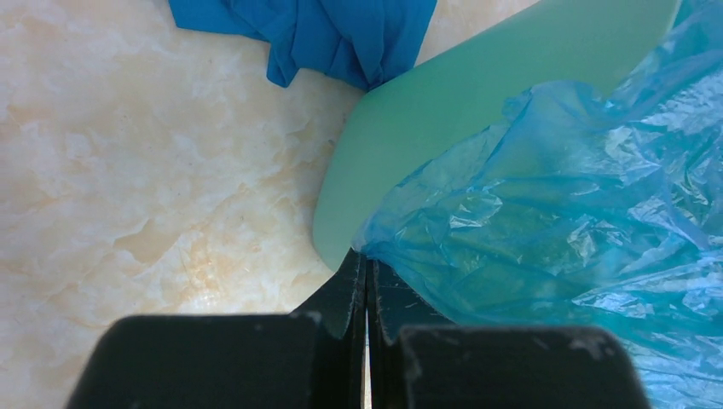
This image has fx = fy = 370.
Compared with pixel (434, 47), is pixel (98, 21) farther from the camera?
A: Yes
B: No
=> B: No
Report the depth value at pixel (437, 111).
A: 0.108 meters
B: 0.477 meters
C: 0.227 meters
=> C: 0.227 meters
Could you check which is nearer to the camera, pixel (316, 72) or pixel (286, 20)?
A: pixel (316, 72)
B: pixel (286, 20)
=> B: pixel (286, 20)
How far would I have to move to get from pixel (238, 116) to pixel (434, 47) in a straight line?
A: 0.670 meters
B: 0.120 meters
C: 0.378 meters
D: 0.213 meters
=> D: 0.213 meters
